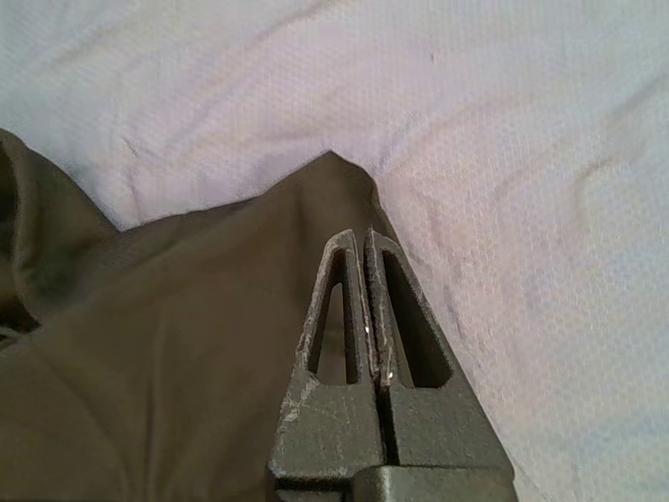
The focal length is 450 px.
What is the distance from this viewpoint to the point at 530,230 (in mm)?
369

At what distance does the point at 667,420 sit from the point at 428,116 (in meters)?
0.299

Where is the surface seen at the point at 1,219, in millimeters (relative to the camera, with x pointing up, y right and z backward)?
(29, -304, -394)

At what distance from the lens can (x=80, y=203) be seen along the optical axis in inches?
15.02

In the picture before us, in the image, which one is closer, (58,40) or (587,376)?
(587,376)

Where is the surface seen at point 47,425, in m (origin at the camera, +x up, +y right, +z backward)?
(-0.126, -0.207, -0.311)

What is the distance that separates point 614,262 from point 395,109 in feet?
0.722

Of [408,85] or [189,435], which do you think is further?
[408,85]

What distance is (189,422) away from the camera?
1.072 ft

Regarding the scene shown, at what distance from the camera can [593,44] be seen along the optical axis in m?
0.398

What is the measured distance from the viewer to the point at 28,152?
368 mm

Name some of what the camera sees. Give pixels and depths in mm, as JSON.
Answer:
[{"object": "garment", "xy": [152, 335], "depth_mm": 323}]

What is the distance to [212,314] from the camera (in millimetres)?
333

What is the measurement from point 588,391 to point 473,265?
0.126 meters

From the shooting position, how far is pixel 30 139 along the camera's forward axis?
0.436m

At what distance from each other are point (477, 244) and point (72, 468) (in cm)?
35.4

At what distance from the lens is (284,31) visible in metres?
0.431
